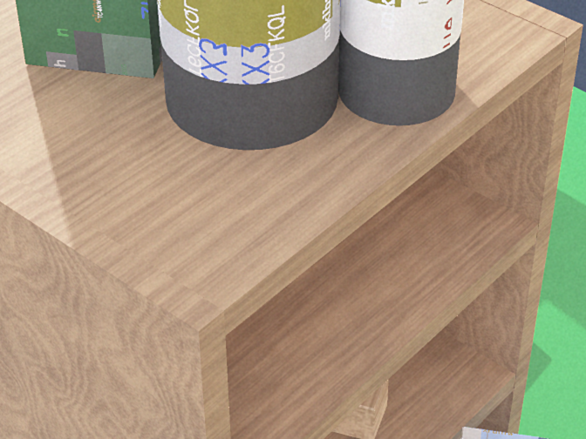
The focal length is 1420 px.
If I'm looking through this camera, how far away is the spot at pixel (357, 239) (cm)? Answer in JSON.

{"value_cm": 84.1}

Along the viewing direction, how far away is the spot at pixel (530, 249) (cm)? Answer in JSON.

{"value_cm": 86.7}

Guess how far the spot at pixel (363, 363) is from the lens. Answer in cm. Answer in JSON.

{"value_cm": 76.7}

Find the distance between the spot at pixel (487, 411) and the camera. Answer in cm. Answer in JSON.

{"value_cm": 93.1}

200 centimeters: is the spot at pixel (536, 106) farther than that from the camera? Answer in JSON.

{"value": false}

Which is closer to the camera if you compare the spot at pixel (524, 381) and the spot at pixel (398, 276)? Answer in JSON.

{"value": "spot at pixel (398, 276)"}

